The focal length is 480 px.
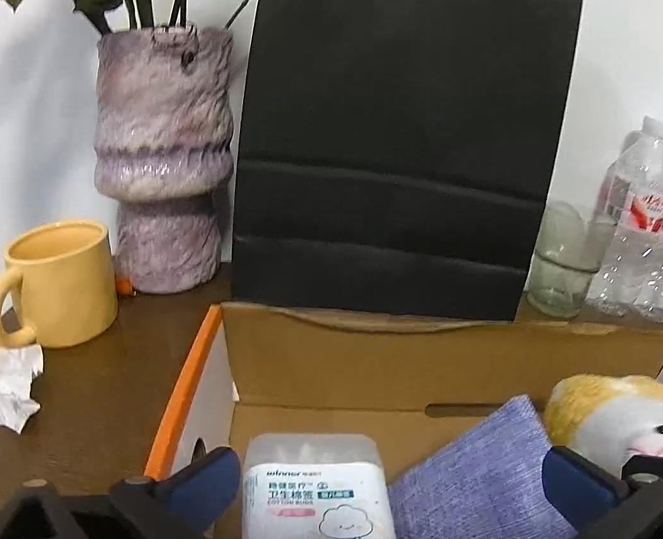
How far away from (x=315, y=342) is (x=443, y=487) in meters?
0.121

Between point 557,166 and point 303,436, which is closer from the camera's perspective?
point 303,436

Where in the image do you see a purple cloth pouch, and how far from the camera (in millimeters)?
(478, 500), 171 millimeters

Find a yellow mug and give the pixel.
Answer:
(58, 284)

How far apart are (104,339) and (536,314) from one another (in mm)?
414

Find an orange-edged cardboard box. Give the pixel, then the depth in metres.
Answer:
(185, 379), 0.204 metres

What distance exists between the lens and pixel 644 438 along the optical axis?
16.7 cm

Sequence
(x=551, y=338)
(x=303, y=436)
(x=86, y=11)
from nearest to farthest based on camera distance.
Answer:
1. (x=303, y=436)
2. (x=551, y=338)
3. (x=86, y=11)

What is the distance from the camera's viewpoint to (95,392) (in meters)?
0.298

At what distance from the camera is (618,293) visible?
46.4 centimetres

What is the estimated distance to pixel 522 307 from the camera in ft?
1.541

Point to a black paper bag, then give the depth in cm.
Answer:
[395,163], 37.3 cm

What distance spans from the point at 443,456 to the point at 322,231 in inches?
9.23

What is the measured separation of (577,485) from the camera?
10.3 cm

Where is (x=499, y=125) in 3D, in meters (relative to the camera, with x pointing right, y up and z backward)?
(0.129, 0.117, -0.349)

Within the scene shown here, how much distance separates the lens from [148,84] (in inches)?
13.71

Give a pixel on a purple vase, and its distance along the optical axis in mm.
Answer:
(166, 163), 379 mm

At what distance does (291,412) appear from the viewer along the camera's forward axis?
0.294 m

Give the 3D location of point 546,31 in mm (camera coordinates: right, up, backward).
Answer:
(160, 194, -314)

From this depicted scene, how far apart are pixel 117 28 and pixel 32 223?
31.6 centimetres

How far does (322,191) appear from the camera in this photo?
38.6 centimetres

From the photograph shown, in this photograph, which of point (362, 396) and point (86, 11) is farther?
point (86, 11)
